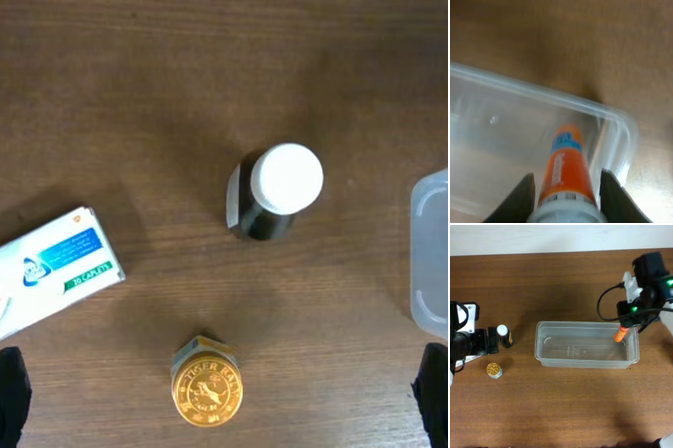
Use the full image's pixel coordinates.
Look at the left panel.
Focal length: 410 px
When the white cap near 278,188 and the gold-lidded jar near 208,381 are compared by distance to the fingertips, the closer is the white cap.
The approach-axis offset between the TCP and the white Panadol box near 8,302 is 12 centimetres.
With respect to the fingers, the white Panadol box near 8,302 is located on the left.
